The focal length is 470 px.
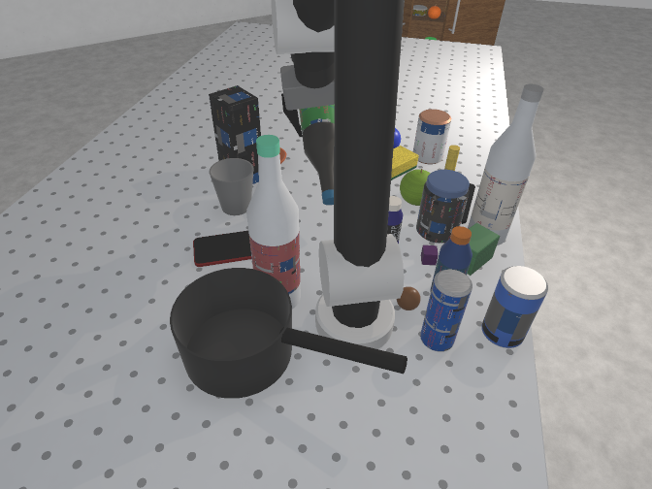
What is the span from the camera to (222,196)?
93.6cm

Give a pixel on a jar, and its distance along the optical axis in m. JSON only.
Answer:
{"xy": [441, 205], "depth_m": 0.854}

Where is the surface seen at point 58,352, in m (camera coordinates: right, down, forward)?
(-0.409, 0.166, 0.714)

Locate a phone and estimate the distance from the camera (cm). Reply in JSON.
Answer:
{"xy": [221, 248], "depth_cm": 88.4}

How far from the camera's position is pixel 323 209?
99.5 cm

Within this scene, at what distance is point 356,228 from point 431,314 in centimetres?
18.7

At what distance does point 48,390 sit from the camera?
2.186ft

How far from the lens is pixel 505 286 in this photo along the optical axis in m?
0.673

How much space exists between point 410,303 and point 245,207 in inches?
15.87

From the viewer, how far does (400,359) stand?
572mm

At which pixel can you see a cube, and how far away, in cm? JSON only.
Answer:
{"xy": [429, 255], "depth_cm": 85.9}

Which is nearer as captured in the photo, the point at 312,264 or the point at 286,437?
the point at 286,437

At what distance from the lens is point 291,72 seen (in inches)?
30.45

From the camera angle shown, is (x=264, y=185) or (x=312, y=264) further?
(x=312, y=264)

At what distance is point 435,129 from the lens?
1068mm

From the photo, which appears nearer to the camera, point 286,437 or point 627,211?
point 286,437

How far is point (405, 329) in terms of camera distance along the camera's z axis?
0.762 metres

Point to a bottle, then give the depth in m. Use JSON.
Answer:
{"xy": [275, 221], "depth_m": 0.655}

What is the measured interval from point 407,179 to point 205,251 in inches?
16.98

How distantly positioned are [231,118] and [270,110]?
1.407 ft

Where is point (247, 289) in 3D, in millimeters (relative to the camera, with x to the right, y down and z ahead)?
(-125, 72, 751)
